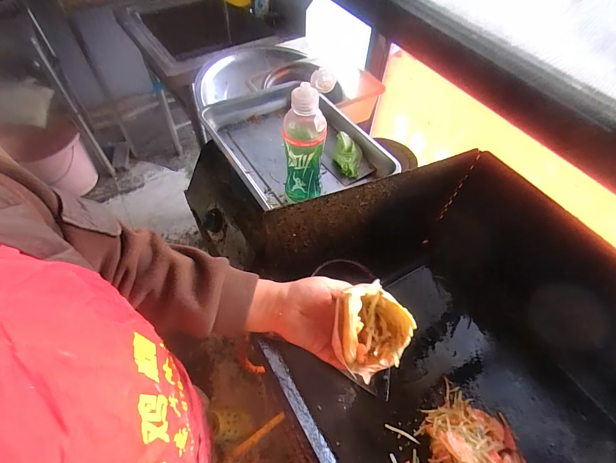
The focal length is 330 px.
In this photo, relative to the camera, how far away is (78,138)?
1.59 m

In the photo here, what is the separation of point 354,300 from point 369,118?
792 mm

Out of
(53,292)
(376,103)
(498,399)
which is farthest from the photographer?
(376,103)

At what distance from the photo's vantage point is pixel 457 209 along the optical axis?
68.2 cm

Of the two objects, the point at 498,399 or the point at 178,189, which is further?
the point at 178,189

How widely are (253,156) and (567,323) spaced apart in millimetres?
662

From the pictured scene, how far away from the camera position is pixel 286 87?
0.81m

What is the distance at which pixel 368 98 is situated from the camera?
0.93 meters

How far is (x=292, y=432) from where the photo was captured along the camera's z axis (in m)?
1.12

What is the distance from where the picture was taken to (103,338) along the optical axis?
24.4 cm

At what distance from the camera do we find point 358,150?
683 mm

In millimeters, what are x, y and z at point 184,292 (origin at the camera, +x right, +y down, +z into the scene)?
(-135, 67, 359)

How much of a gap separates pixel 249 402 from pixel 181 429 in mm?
1038

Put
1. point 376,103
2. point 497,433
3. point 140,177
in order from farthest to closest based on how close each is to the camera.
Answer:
point 140,177 > point 376,103 > point 497,433

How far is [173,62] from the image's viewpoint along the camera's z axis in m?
1.14

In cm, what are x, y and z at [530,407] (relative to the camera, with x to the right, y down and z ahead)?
(34.0, 26.8, 50.1)

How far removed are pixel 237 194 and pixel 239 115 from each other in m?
0.20

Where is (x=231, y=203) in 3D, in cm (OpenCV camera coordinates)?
(-16.4, -6.1, 70.8)

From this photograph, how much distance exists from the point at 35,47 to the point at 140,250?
1.52 m

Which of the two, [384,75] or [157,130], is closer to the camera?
[384,75]

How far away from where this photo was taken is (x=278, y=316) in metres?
0.39

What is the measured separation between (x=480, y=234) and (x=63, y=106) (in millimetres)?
1769
